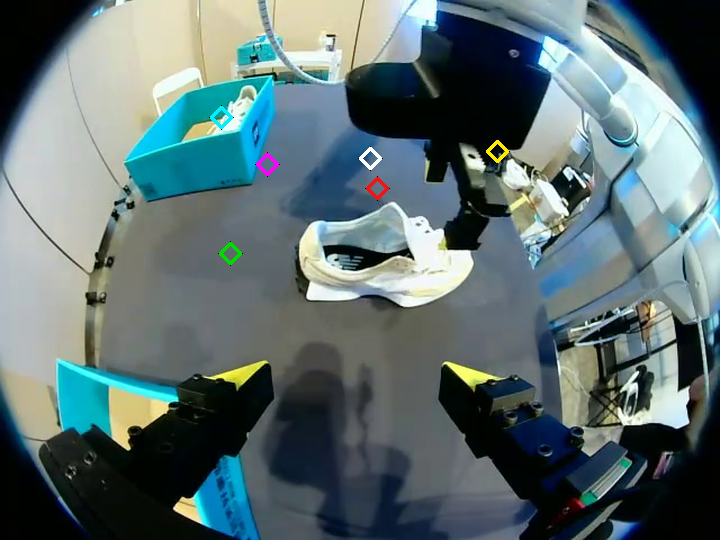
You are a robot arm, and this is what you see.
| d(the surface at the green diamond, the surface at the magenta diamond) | 24.3 cm. |
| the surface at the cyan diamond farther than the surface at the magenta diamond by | 7.5 cm. |
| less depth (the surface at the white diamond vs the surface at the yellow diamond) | The surface at the yellow diamond. |
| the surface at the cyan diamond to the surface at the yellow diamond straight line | 82.1 cm. |
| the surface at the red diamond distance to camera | 49.0 cm. |
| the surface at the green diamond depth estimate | 37.5 cm. |
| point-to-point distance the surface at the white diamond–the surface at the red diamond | 11.3 cm. |
